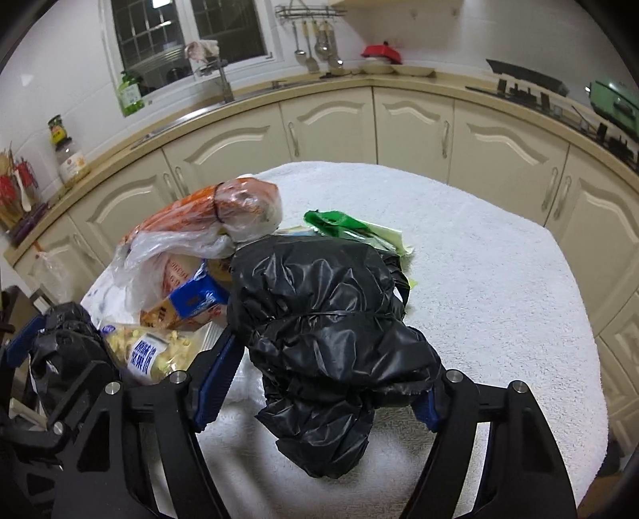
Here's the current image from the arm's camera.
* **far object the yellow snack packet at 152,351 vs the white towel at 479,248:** The white towel
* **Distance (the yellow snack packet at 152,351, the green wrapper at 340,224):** 14.9cm
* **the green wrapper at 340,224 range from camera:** 15.9cm
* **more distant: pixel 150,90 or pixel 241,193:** Pixel 150,90
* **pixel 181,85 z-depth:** 90.5cm
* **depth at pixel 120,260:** 16.3cm
